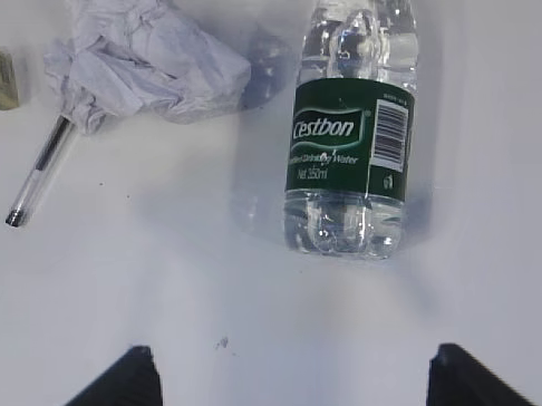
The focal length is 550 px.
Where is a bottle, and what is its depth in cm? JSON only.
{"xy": [356, 89], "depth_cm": 25.8}
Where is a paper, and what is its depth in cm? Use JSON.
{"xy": [135, 56], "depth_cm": 29.6}
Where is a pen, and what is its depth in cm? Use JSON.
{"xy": [21, 211], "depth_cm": 33.6}
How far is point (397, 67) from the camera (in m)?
0.264
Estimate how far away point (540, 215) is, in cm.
30.0
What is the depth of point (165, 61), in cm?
28.4
